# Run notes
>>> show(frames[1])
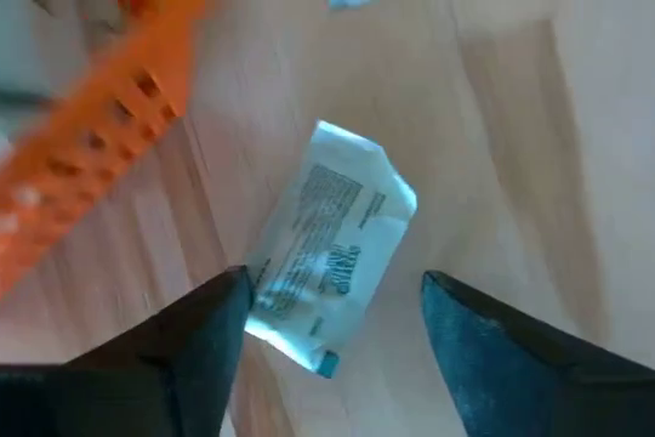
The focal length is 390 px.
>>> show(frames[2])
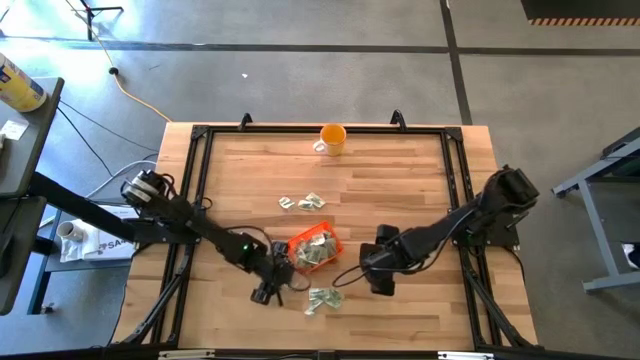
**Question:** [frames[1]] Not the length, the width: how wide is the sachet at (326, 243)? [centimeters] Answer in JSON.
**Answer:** {"answer_cm": 3.2}

